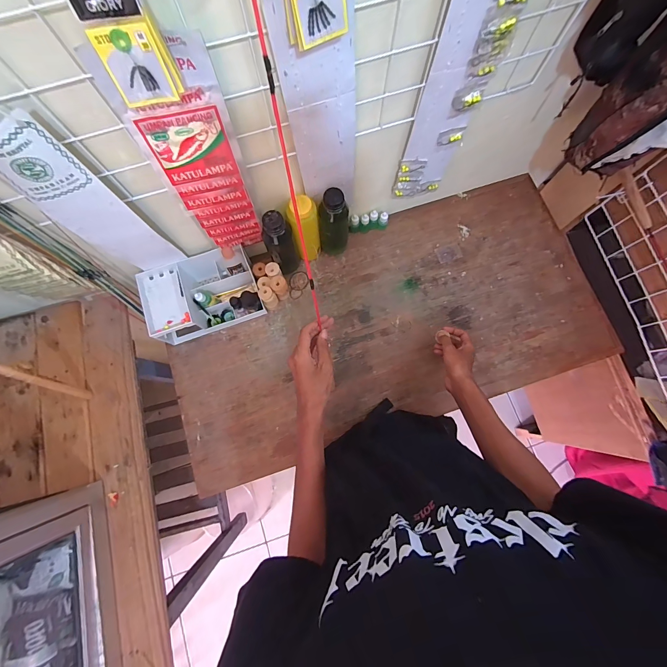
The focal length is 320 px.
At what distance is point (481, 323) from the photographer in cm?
74.6

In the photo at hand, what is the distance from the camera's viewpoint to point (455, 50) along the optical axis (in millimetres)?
417

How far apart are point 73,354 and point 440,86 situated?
2.706 ft

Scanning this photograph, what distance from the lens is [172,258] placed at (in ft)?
2.12

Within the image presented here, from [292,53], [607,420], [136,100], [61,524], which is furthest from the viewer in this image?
[607,420]

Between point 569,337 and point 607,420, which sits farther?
point 607,420

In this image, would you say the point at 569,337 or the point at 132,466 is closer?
the point at 132,466

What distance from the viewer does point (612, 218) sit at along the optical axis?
2.376 feet

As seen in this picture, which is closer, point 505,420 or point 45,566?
point 45,566

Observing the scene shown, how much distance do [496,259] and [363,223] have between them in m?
0.33

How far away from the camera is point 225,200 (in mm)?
533

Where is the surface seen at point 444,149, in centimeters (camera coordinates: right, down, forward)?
(20.3, -33.9, 58.8)

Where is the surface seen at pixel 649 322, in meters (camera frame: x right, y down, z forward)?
(0.709, -0.025, 0.718)

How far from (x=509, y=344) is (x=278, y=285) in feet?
1.78

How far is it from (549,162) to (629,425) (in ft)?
2.31

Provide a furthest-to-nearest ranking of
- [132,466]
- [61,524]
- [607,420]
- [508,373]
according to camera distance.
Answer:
[607,420] → [508,373] → [132,466] → [61,524]

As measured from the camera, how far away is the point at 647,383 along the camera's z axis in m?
0.75

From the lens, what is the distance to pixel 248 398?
707 millimetres

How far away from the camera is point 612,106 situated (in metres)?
0.51

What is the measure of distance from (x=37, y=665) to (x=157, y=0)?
84.4cm

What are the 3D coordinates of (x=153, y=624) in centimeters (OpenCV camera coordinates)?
(-30.9, 50.1, 55.1)

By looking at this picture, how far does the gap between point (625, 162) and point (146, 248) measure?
2.899 feet

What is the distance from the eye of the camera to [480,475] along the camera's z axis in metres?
0.39
